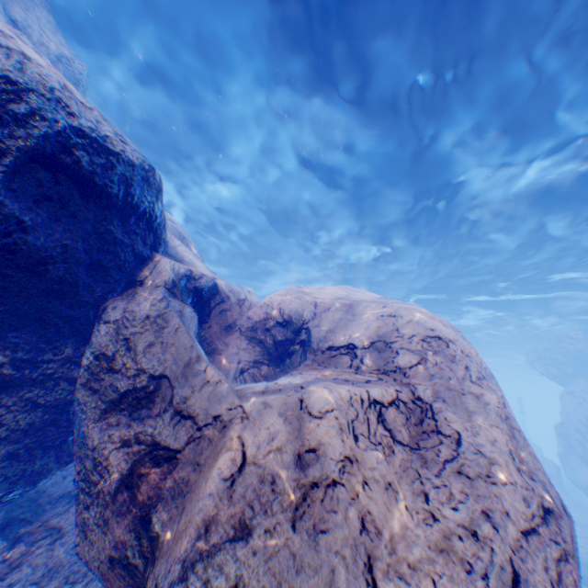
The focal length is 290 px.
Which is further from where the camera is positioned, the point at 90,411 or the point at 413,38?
the point at 413,38

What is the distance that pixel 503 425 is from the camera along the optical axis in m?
3.61

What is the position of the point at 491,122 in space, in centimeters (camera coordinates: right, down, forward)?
(609, -527, 904)

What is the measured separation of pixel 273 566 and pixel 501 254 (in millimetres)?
17984

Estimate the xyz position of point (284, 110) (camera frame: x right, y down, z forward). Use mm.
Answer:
(-320, -6083, 9758)

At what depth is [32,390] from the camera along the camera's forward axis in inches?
154

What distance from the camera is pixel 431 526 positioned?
2.64 m

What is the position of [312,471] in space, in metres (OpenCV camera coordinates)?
(0.18, 1.68, 2.77)

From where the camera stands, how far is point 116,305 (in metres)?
4.11

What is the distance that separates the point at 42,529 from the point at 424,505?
562 cm

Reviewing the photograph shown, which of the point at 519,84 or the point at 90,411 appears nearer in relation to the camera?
the point at 90,411

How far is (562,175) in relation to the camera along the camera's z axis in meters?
10.4

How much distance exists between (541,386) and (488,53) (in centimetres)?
6410

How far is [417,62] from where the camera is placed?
7816 mm

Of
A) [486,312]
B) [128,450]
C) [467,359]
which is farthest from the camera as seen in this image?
[486,312]

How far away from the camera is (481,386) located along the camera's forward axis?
13.5 ft

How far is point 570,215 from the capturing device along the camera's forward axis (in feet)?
40.0

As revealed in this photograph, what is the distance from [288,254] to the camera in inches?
766

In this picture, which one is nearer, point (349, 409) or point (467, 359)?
point (349, 409)

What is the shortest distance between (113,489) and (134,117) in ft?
40.5

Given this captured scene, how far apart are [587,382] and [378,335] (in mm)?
26804

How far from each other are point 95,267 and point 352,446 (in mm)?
4009

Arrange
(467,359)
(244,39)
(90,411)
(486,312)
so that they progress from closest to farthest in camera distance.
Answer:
(90,411) < (467,359) < (244,39) < (486,312)
